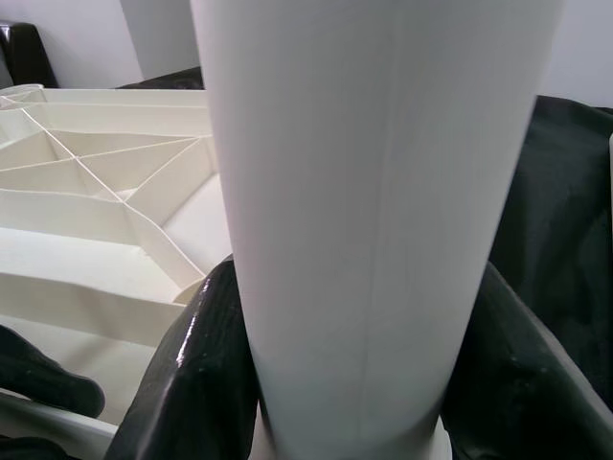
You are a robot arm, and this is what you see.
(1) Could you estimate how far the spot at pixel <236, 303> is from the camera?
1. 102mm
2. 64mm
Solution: 2. 64mm
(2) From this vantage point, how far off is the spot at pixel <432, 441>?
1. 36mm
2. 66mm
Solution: 2. 66mm
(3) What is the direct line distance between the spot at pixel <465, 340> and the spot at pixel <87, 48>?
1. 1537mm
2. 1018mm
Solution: 2. 1018mm
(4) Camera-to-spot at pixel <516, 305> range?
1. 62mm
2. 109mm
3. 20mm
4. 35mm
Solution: 1. 62mm
